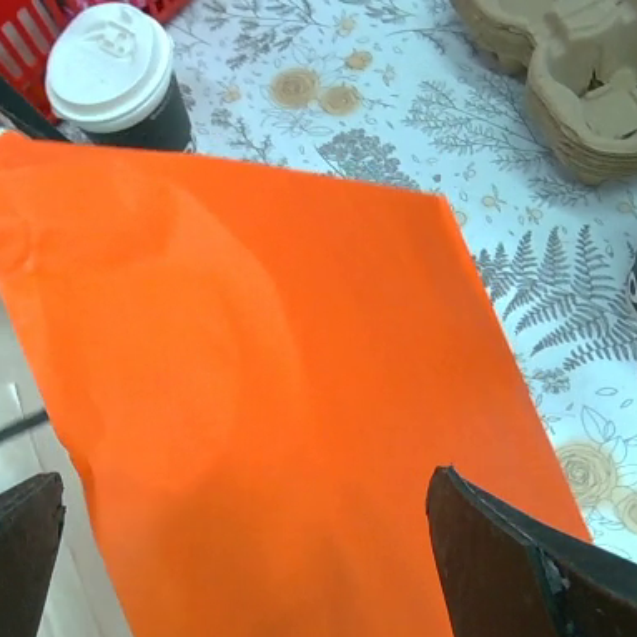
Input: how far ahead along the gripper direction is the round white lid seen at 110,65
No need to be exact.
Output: 361 millimetres
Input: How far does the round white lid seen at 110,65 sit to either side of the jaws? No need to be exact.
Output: 91 millimetres to the left
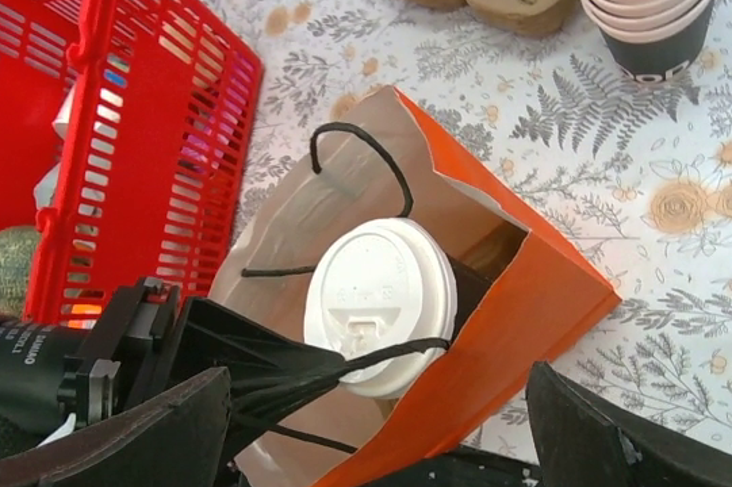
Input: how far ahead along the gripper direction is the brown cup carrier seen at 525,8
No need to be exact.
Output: 396 millimetres
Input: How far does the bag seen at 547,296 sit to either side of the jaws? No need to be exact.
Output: 96 millimetres to the right
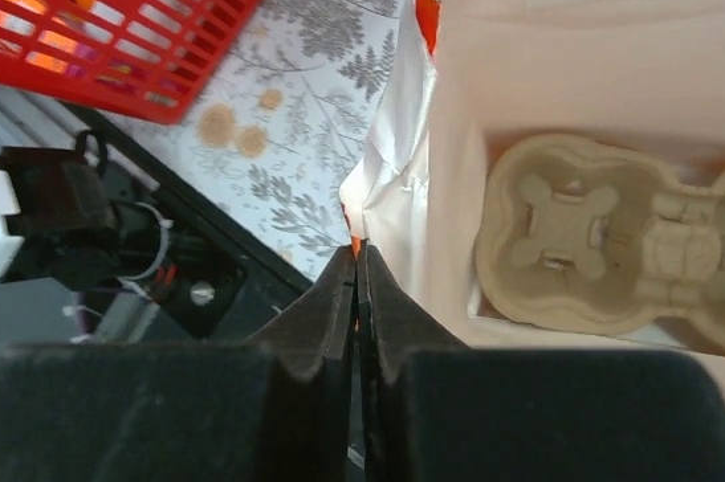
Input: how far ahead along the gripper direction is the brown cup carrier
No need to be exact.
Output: 74 millimetres
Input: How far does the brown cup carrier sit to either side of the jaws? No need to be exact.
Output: 125 millimetres to the right
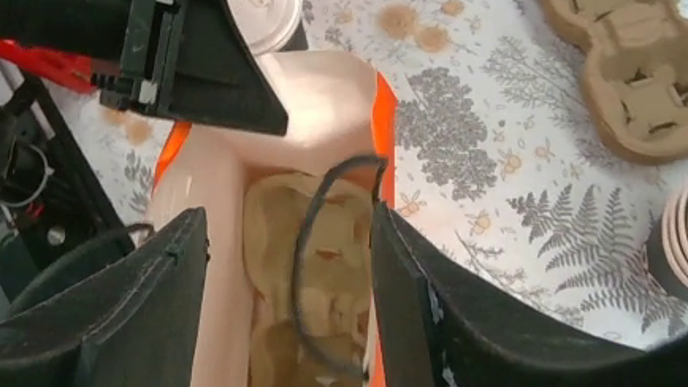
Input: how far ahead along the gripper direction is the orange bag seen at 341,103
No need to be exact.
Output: 148 millimetres
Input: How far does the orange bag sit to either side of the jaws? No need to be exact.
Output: 26 millimetres to the right
